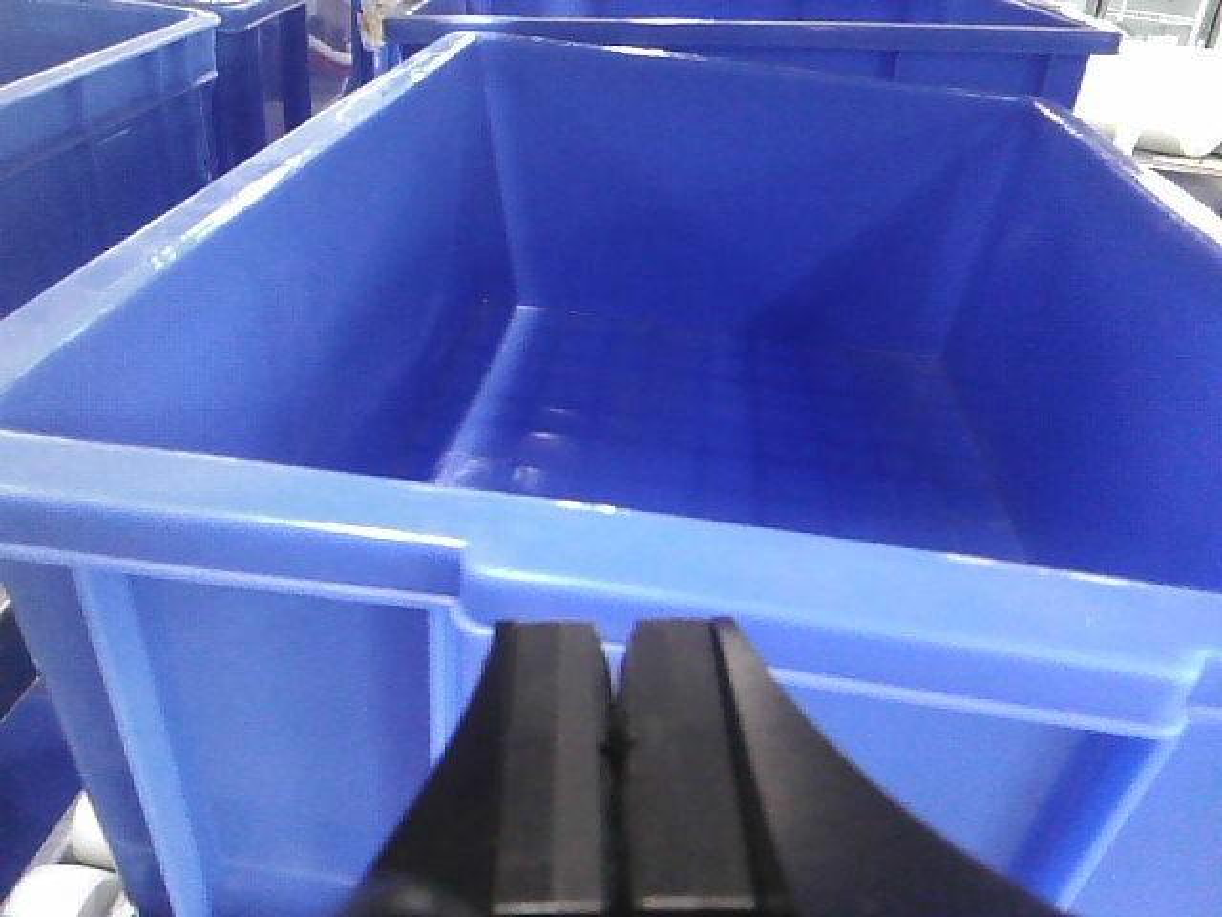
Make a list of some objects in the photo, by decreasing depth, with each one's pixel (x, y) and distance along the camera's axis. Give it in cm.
1. blue plastic bin: [262, 85], 62.6 cm
2. blue plastic bin: [913, 390], 58.1 cm
3. blue plastic bin: [105, 107], 44.9 cm
4. white cylindrical object: [88, 845], 30.0 cm

